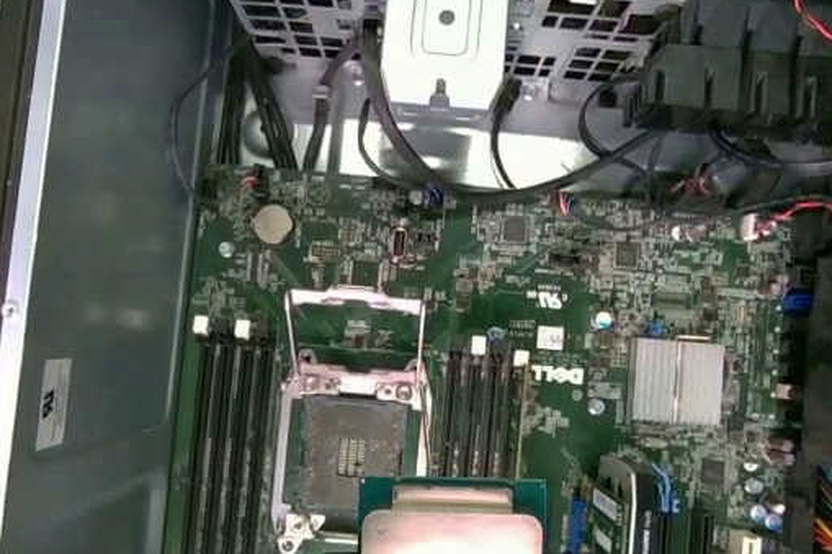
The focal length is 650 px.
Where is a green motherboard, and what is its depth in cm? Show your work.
Pixel: (592, 363)
Opposite edges: (180, 398), (768, 434)
Size in the image = sqrt((768 - 180)**2 + (434 - 398)**2) = 589 px
Real size ~ 29.8 cm
Distance from the camera = focal length * real size / size in the image = 650 * 29.8 / 589 = 32.9 cm
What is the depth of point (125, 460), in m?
0.28
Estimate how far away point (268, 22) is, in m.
0.31
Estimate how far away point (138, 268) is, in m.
0.27
